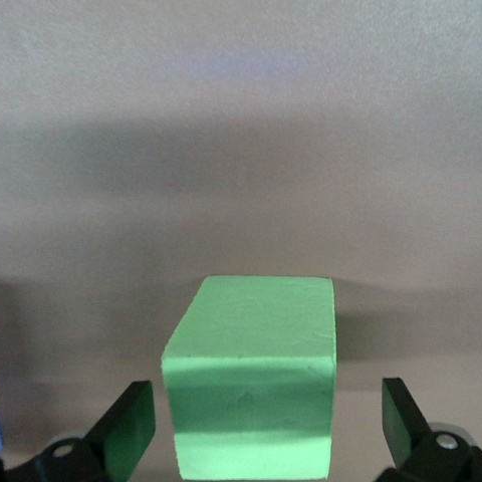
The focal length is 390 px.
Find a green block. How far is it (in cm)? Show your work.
Position in the image: (250, 360)
Opposite edges: (164, 378), (334, 378)
Size in the image = 334 - 164 = 170 px
True size ≈ 5.5 cm
Distance from the camera = focal length * true size / size in the image = 390 * 5.5 / 170 = 12.6 cm
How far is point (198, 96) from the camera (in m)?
0.15
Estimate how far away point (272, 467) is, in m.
0.14
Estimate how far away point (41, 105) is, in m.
0.16
